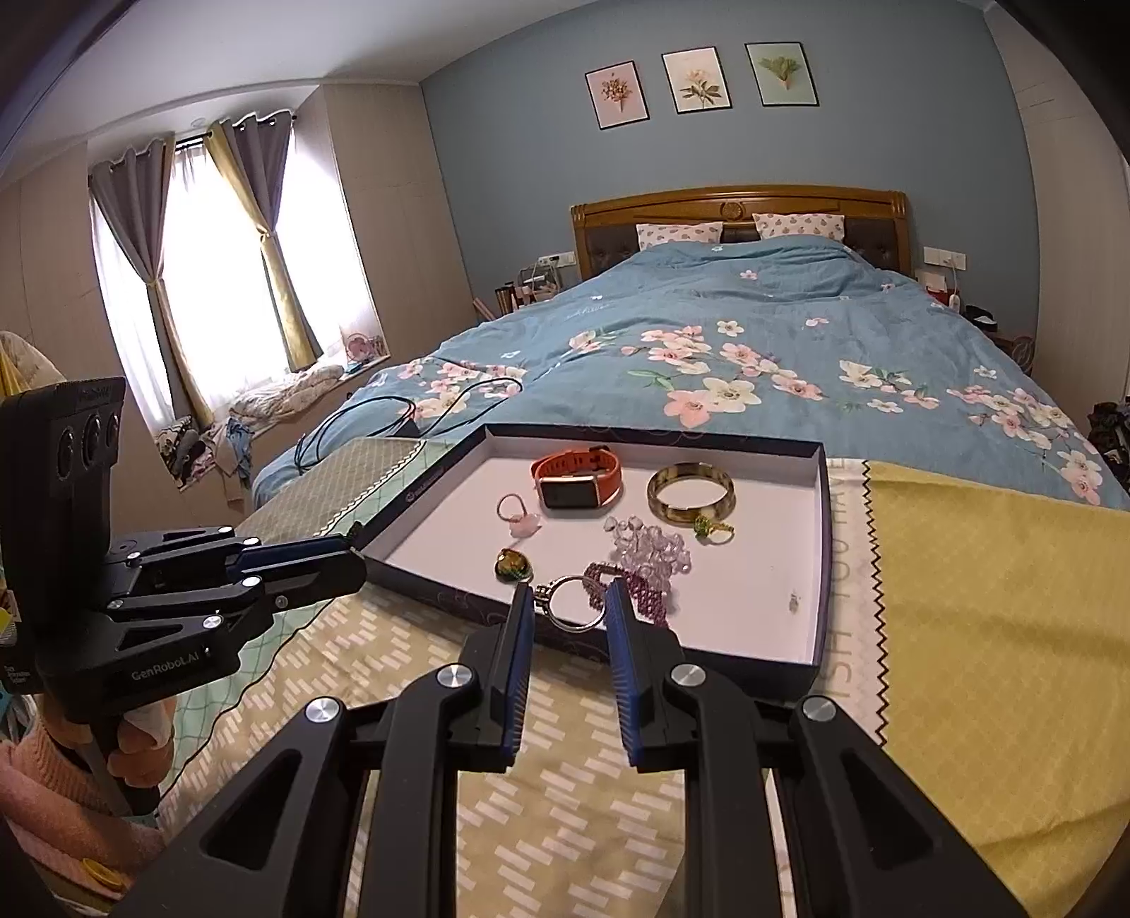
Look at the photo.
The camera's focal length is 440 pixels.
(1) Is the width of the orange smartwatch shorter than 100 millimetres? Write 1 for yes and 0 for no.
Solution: 1
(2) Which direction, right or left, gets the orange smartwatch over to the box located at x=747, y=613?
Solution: right
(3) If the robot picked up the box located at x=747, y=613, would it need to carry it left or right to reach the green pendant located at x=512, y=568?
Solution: left
